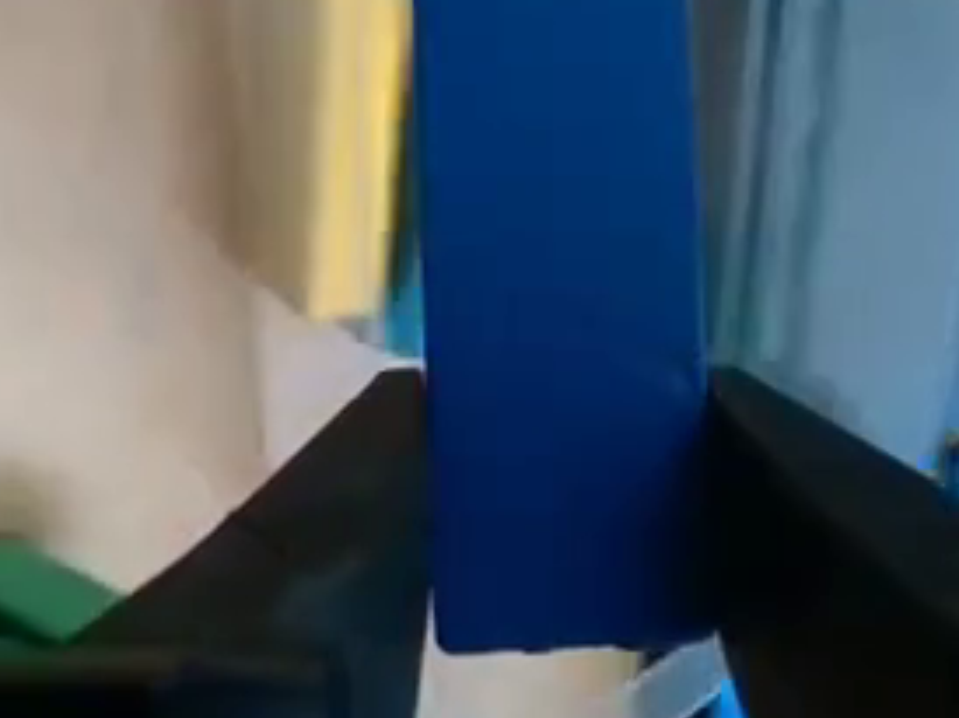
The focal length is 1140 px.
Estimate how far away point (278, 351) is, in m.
0.244
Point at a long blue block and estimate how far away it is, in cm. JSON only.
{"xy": [544, 173], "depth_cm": 9.5}
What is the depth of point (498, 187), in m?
0.095
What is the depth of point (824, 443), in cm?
8.6
